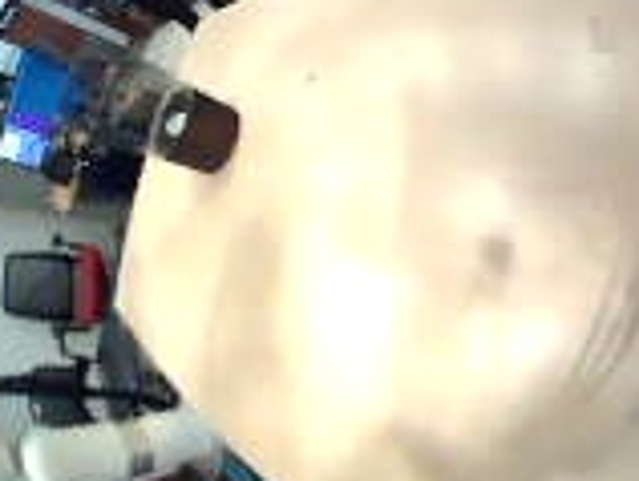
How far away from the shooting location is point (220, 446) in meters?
0.440

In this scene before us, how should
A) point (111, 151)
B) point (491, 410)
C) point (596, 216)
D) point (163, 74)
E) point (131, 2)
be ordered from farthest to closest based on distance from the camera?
point (111, 151), point (131, 2), point (163, 74), point (491, 410), point (596, 216)

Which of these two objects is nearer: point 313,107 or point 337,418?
point 337,418

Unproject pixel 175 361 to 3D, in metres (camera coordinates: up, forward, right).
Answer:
(-0.208, 0.470, -0.242)

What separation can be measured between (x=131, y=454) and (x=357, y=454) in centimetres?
35.0

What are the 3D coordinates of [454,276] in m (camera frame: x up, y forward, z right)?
(-0.031, 0.235, 0.111)

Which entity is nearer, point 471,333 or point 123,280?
point 471,333

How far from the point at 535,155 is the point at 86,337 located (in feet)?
8.349

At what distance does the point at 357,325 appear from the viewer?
282mm

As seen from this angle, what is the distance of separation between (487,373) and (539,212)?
132 millimetres

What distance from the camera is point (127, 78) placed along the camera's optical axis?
288mm

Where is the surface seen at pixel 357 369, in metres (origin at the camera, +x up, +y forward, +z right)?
(-0.124, 0.277, 0.036)

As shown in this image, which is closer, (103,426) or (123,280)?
(103,426)

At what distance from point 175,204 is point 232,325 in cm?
26.6

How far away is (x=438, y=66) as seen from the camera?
25.8cm

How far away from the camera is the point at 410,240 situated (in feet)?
0.858

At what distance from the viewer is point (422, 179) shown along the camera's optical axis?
26.0 cm

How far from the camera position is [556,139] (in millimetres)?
193

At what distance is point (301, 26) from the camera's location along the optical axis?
38.6cm

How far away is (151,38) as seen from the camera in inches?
110.49

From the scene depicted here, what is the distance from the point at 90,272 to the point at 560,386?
6.888 feet

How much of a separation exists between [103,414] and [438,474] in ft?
6.258

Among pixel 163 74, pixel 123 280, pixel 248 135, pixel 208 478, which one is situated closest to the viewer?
pixel 163 74
